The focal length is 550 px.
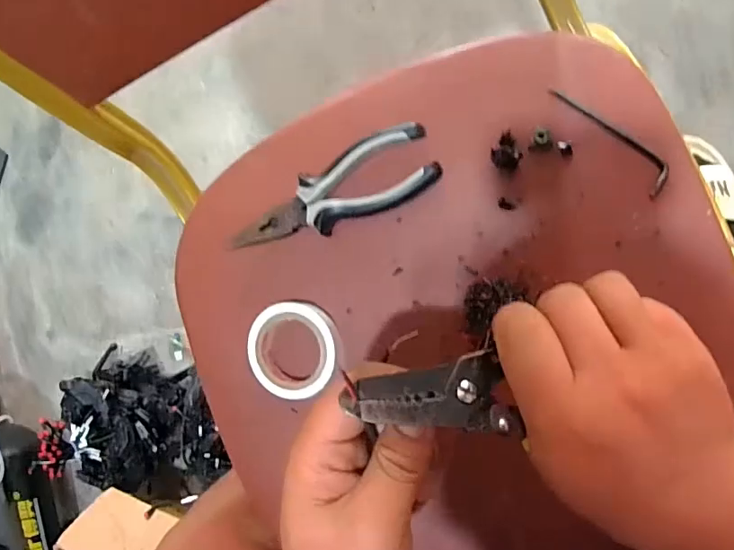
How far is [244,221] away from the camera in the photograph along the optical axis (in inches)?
15.25

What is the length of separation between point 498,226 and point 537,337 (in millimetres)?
144

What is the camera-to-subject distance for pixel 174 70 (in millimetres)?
946

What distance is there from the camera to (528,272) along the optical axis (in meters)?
0.334

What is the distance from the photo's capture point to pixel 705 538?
178mm

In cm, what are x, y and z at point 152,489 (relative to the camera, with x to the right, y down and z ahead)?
(-40.6, 40.4, 91.9)

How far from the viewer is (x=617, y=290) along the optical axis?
8.34 inches

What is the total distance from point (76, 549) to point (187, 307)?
557mm

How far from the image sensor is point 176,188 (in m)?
0.472

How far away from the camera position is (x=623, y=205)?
316mm

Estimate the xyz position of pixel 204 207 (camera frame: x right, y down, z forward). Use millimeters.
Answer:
(-127, -49, 416)

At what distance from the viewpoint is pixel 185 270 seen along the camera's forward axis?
417 millimetres

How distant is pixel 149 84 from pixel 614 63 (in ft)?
2.928

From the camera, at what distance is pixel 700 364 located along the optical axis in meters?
0.194

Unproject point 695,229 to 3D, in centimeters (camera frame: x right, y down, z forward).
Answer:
(20.3, -2.4, 30.0)
